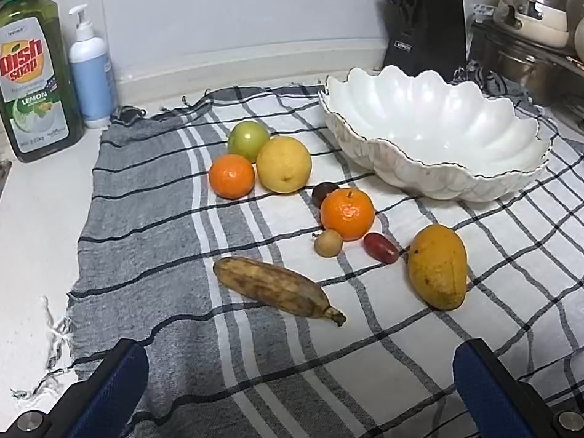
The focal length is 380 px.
Turning the picture a quarter turn counterclockwise, is the green apple then above or below the orange near x=348, y=209? Return JSON.
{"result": "below"}
If the green apple and the dark fruit near x=378, y=245 swapped places, which way would the green apple have to move across the image, right or left? Return JSON.
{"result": "right"}
Cutting the photo along a vertical line between the orange near x=348, y=209 and the mango, which half, left or right, would the mango end up in? Return JSON.
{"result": "right"}
If I pad the canvas so the mango ends up centred, which side needs no padding, left or right? Return JSON.
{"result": "left"}
